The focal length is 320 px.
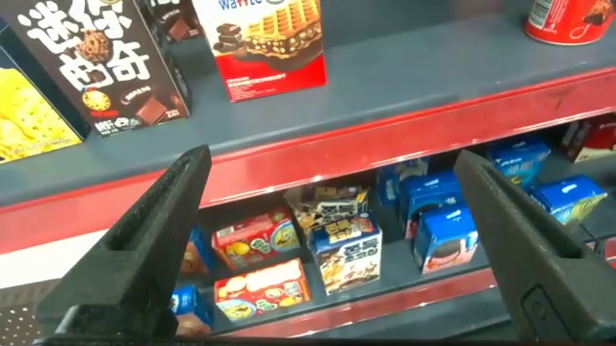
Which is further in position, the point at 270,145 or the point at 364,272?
the point at 364,272

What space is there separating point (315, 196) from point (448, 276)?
28.7 cm

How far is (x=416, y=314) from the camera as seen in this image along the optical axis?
58.6cm

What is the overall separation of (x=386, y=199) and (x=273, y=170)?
451 mm

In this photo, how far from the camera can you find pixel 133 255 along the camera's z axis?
0.245 ft

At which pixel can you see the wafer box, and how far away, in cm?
(265, 43), 26.9 cm

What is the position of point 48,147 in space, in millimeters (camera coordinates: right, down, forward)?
(-250, -28, 298)

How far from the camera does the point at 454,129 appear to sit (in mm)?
282

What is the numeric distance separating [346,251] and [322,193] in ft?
0.373

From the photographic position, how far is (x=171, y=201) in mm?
90

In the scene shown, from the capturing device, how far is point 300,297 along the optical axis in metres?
0.557

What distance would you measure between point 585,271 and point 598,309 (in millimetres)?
11

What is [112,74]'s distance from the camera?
10.17 inches

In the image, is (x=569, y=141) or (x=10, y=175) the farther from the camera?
(x=569, y=141)

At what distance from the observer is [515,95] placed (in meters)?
0.276

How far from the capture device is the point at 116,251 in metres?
0.075

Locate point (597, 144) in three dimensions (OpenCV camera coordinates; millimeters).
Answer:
(638, -71, 705)

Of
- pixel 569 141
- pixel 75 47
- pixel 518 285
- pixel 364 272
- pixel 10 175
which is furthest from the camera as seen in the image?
pixel 569 141
